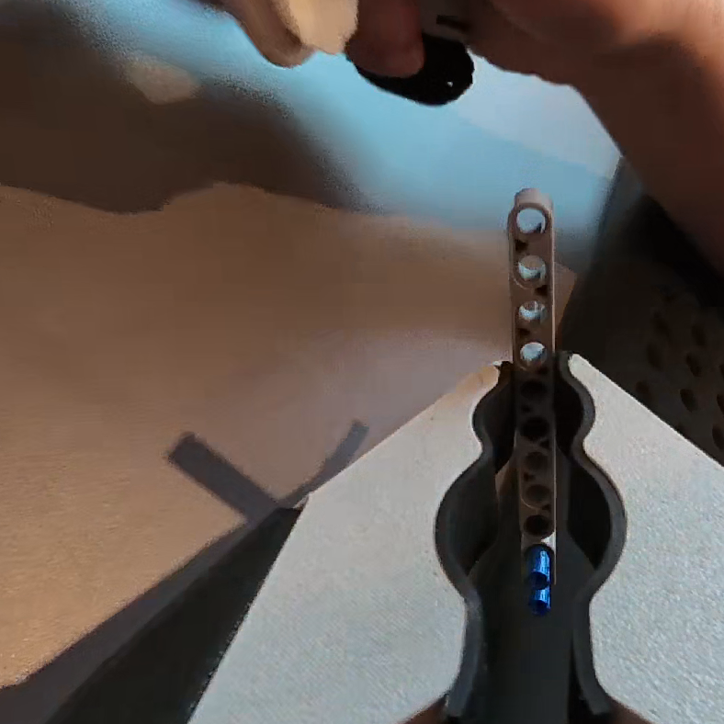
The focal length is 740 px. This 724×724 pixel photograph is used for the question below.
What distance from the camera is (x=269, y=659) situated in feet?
0.25

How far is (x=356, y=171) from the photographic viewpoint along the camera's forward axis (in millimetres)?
241

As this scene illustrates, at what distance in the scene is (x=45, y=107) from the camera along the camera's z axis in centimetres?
18.8

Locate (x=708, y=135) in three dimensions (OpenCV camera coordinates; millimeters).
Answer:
(124, -81, 250)

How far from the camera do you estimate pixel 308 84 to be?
245 millimetres

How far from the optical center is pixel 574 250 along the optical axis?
30.1cm

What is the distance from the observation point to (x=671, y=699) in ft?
0.21

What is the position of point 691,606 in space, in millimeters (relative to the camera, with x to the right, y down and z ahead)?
(35, 27, 72)

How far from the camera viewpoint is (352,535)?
0.09 m

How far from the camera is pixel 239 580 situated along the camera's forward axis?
0.290ft

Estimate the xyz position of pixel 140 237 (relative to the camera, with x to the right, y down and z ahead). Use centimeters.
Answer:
(-4.6, -2.6, 18.6)

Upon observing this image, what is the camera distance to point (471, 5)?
0.21 meters
